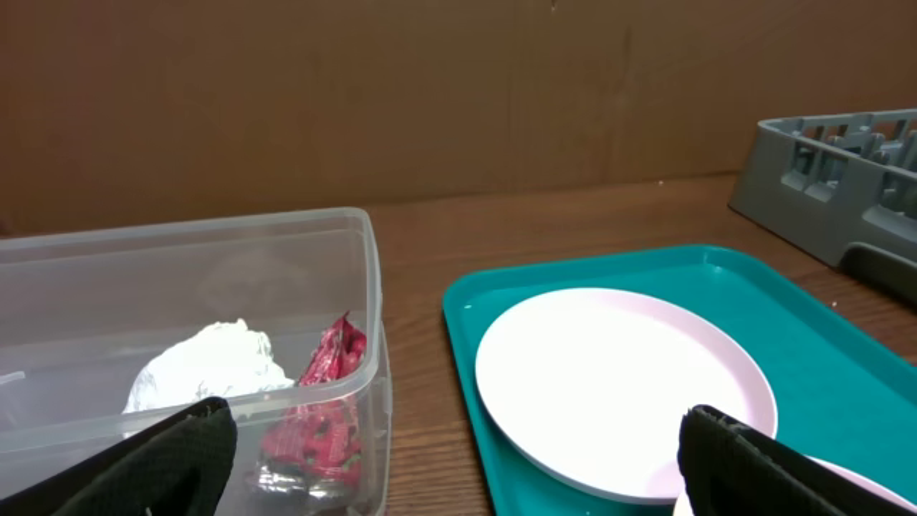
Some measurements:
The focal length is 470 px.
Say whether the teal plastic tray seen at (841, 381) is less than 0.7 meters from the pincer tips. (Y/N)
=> Y
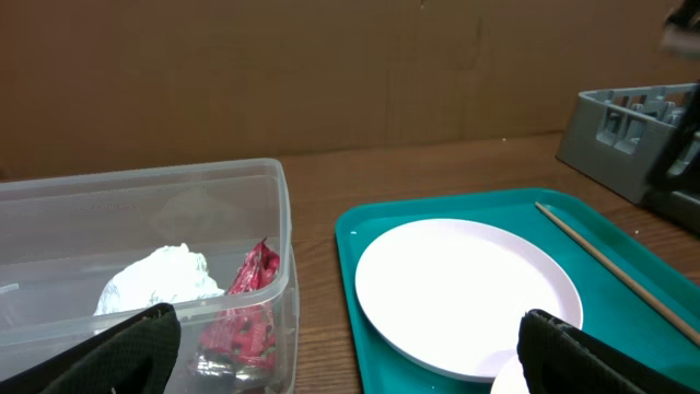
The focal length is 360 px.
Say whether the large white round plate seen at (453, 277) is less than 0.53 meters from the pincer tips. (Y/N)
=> Y
